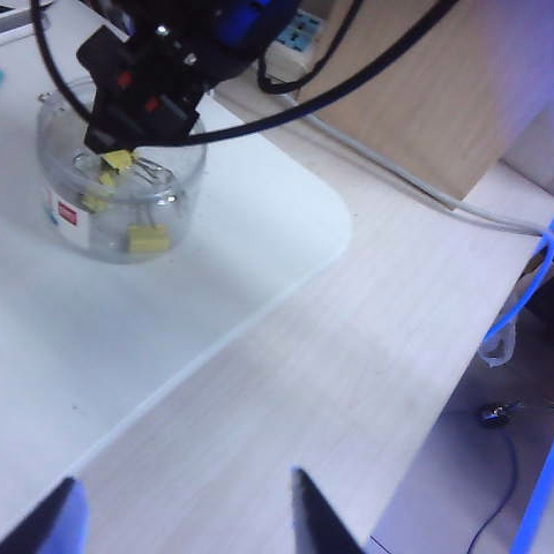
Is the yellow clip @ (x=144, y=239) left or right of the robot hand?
To reach the yellow clip @ (x=144, y=239), the hand has to go left.
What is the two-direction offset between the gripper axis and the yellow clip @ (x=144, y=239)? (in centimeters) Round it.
Aligning the claw with the yellow clip @ (x=144, y=239) in the gripper frame takes 5 centimeters to the left and 6 centimeters down.
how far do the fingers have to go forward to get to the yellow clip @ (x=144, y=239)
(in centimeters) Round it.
To be level with the yellow clip @ (x=144, y=239), the gripper must still advance 24 centimeters.
